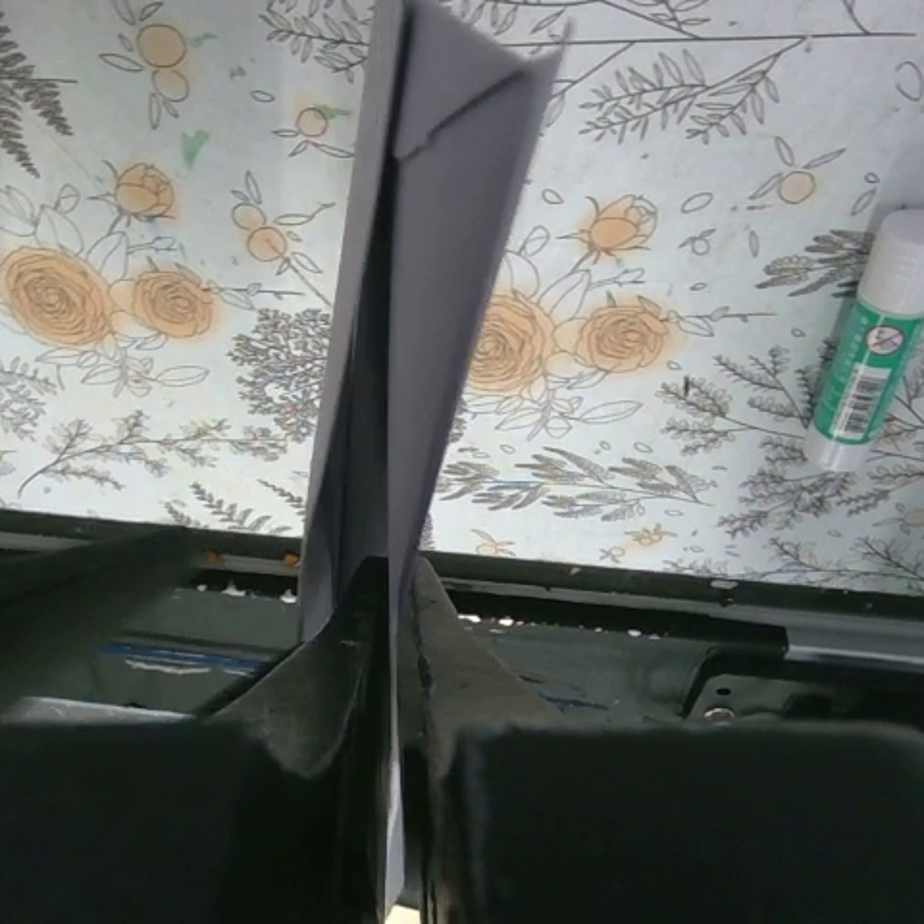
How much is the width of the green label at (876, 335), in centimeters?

1.9 cm.

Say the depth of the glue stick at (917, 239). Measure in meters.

0.214 m.

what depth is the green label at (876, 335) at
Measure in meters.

0.231 m.

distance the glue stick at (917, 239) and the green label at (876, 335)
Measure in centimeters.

2.8 cm.

